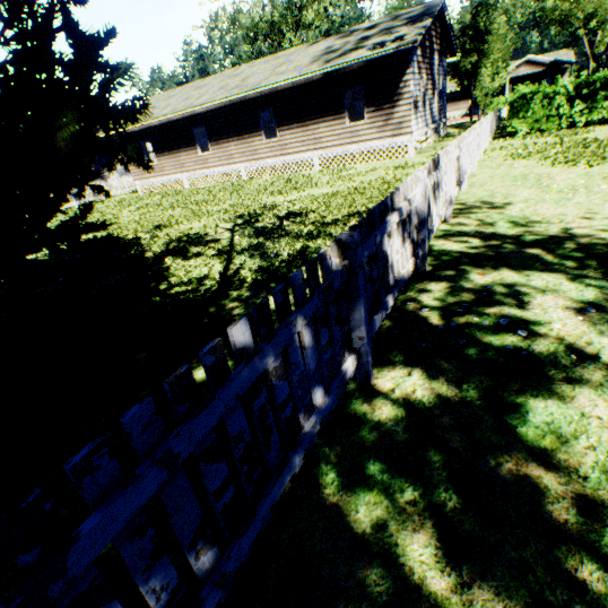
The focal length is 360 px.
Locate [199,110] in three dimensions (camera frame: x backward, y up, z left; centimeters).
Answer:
(-2135, 1161, 633)

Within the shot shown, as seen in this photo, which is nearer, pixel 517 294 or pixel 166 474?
pixel 166 474

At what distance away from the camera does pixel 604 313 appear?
3.81 m

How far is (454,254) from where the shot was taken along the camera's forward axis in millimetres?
5834

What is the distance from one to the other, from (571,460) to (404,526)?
119cm

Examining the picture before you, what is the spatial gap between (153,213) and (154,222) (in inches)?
112

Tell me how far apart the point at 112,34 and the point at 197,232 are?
9.50 metres

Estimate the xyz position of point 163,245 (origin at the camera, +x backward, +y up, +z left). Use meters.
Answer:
(-10.12, 1.66, 4.05)

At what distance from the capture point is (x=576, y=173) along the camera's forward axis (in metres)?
9.13

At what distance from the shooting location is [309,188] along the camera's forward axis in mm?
14885

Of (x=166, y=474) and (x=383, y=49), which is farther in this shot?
(x=383, y=49)

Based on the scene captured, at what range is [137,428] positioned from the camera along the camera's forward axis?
1262 millimetres

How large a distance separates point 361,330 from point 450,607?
184 centimetres

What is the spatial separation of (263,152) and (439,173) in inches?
657

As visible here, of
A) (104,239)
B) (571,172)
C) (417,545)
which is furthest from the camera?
(104,239)

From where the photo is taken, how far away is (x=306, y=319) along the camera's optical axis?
2.28m

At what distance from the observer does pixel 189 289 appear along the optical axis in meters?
6.31

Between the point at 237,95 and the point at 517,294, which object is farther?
the point at 237,95

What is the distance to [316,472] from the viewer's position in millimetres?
2612

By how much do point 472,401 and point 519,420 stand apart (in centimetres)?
34

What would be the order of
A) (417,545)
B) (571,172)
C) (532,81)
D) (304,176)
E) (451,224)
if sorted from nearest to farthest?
(417,545)
(451,224)
(571,172)
(304,176)
(532,81)

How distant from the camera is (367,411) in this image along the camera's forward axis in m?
3.08

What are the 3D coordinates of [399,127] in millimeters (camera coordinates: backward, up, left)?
(-17137, 8243, -4382)
